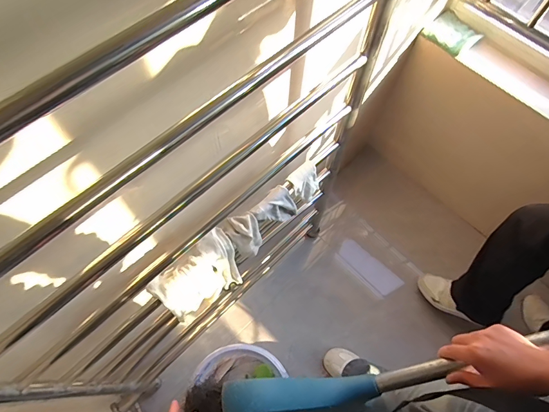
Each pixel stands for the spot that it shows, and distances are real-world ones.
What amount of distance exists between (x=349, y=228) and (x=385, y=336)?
39.30 inches

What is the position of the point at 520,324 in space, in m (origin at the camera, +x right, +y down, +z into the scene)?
(0.893, 0.429, 1.334)

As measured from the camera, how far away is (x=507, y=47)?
103.3 cm

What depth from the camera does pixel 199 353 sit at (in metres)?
1.233

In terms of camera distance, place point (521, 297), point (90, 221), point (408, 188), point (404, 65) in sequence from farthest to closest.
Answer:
point (408, 188) → point (521, 297) → point (404, 65) → point (90, 221)

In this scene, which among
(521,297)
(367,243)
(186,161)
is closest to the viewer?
(186,161)

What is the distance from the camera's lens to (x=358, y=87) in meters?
0.692

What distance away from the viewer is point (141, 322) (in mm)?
916

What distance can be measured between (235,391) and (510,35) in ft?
3.650

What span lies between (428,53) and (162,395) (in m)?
1.351

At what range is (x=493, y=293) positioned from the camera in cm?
108.3

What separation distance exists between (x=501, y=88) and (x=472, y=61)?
11.2 centimetres

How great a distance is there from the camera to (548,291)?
1.292m

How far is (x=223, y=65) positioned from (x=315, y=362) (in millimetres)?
1016

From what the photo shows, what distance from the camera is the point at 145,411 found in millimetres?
1163

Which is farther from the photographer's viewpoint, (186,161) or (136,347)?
(136,347)

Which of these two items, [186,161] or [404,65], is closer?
[186,161]

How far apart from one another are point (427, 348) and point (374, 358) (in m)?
0.173

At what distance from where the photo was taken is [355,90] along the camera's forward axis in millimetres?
698

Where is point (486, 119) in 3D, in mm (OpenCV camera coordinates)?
(646, -263, 1117)

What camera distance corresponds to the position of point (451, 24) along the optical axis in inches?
42.21

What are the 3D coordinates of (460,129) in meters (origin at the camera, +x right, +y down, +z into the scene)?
(0.619, -0.256, 1.221)

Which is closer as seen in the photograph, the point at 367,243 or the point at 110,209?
the point at 110,209
